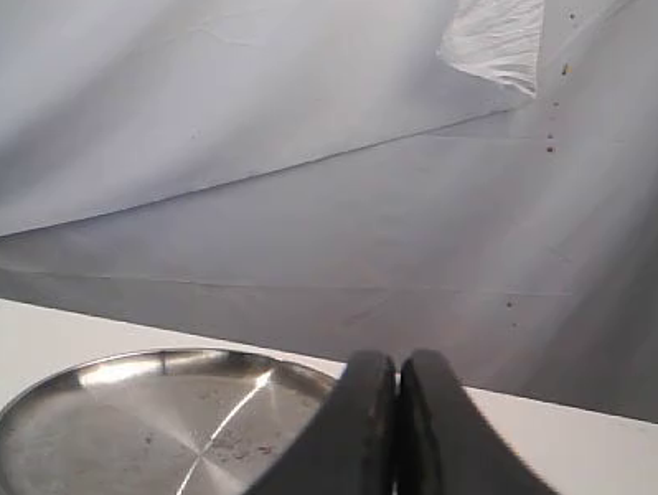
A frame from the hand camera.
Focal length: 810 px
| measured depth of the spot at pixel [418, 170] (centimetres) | 118.5 |
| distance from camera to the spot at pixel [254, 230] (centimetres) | 123.2 |
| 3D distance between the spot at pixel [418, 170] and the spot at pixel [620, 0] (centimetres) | 36.7 |
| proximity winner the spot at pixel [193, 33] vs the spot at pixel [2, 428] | spot at pixel [2, 428] |
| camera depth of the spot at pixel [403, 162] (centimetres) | 118.4 |
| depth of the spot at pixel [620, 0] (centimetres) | 109.9 |
